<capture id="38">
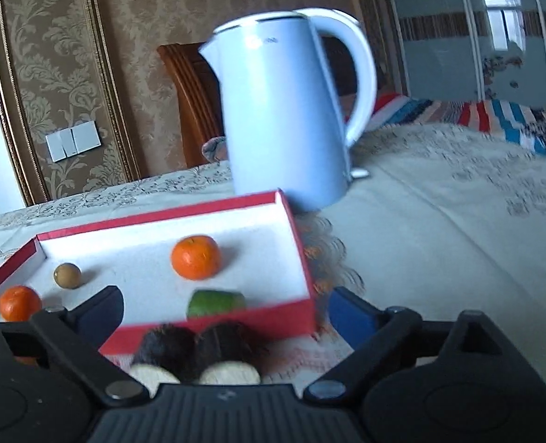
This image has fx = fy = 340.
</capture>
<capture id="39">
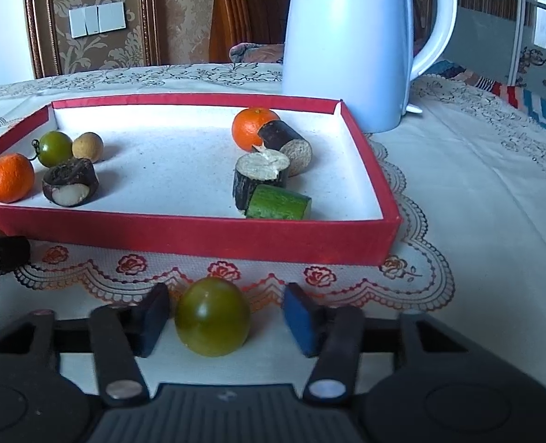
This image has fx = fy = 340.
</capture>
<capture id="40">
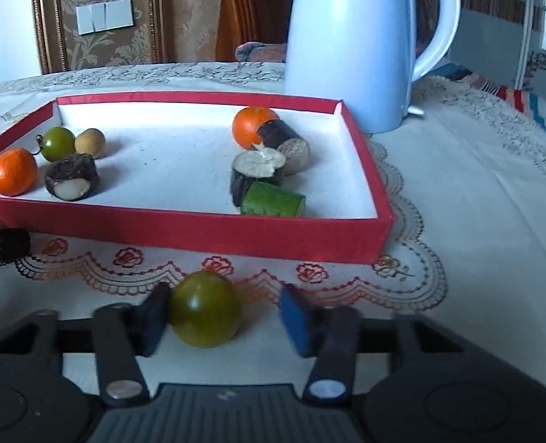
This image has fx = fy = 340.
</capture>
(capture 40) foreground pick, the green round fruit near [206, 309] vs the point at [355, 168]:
The green round fruit near [206, 309]
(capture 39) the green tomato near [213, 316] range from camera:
12 cm
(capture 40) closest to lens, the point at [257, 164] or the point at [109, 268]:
The point at [109, 268]
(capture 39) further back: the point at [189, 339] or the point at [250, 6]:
The point at [250, 6]
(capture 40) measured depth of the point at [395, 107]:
37 cm
